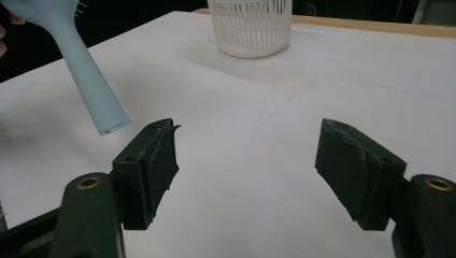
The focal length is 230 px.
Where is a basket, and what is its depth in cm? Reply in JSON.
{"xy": [251, 22], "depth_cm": 31.4}
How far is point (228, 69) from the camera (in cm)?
34.5
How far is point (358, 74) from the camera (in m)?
0.278
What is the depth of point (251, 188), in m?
0.187
